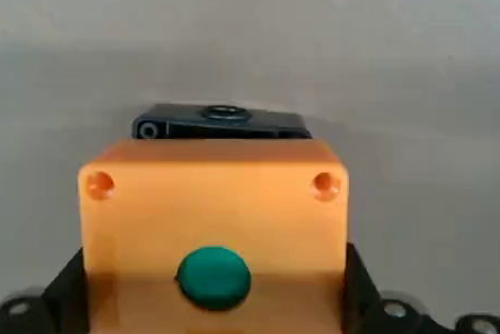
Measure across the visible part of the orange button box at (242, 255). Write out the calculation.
Actual size ≈ 7.5 cm
Edges: (84, 255), (344, 255)
Size in the image = 344 - 84 = 260 px
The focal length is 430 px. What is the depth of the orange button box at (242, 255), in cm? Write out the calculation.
Distance from the camera = focal length × actual size / size in the image = 430 × 7.5 / 260 = 12.4 cm
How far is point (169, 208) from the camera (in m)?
0.123
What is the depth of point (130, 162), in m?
0.123
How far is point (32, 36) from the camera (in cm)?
19.1
